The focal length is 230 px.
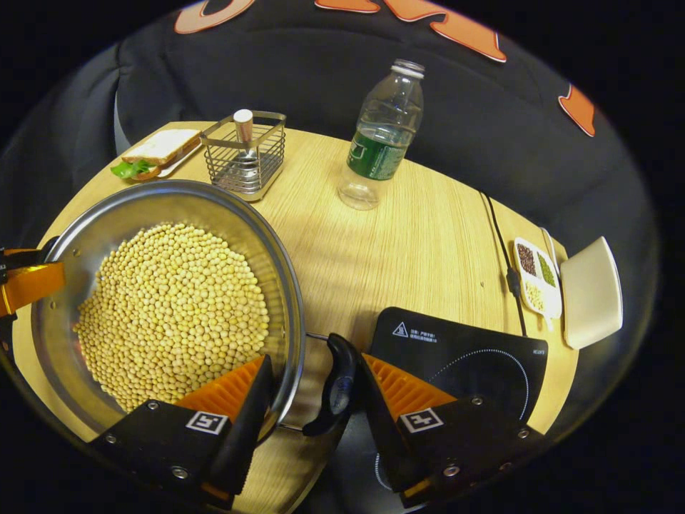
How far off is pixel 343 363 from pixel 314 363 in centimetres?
7.0

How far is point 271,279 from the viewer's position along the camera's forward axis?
16.6 centimetres

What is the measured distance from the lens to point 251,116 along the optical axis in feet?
0.45

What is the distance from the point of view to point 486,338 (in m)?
0.19

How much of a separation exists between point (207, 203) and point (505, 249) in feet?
1.41

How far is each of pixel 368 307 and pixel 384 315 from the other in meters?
0.05

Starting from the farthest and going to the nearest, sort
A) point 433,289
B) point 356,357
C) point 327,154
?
1. point 327,154
2. point 433,289
3. point 356,357

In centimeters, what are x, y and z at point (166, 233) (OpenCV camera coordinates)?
(-17.3, -2.9, 17.7)

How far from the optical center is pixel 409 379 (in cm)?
10.8

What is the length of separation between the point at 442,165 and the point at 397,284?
365 mm

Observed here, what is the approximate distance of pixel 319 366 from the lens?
0.18 m

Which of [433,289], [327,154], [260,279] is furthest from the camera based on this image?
[327,154]

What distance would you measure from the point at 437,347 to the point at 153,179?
437 mm

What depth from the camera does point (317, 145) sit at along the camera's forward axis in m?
0.38

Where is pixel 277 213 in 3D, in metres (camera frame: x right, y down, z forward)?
(-0.079, -0.061, 0.267)

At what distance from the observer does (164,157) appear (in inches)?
8.81

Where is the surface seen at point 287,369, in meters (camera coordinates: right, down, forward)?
(-0.030, 0.074, 0.115)

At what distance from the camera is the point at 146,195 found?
0.14 m

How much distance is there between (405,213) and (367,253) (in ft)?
0.36

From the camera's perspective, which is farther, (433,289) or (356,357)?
(433,289)

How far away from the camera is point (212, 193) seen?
0.522 ft

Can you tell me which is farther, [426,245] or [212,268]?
[426,245]

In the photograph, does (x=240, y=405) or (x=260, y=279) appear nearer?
(x=240, y=405)
